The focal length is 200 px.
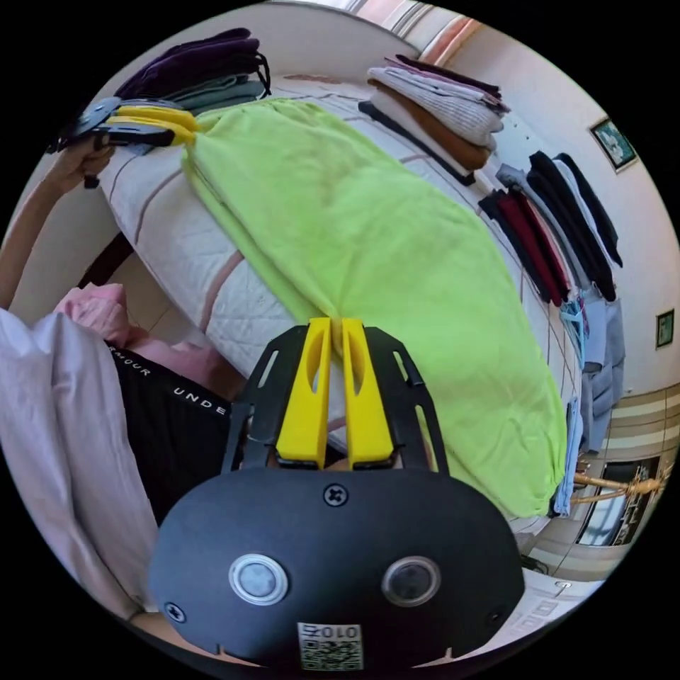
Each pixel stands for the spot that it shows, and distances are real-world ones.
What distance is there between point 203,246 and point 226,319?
0.090 metres

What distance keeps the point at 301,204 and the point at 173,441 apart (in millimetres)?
293

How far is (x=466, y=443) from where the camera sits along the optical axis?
21.0 cm

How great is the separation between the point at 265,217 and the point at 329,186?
9.4cm

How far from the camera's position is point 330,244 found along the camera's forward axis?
193 millimetres

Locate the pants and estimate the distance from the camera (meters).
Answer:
(369, 234), 0.203 meters

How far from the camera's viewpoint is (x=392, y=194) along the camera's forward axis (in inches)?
8.78

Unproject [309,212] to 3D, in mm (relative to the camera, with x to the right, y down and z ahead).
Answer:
(-34, -146, 187)

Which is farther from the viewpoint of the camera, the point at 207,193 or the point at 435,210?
the point at 435,210

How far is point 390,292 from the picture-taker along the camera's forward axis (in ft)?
0.681

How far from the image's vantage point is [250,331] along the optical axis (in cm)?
19.7

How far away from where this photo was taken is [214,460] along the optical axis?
0.554ft

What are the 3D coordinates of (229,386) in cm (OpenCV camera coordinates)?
(-22.3, 8.1, 35.3)

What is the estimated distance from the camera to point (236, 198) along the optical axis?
160 mm

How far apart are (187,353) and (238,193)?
1.061 feet

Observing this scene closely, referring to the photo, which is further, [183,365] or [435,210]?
[183,365]

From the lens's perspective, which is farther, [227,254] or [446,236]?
[446,236]

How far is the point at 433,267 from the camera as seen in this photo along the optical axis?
8.81 inches
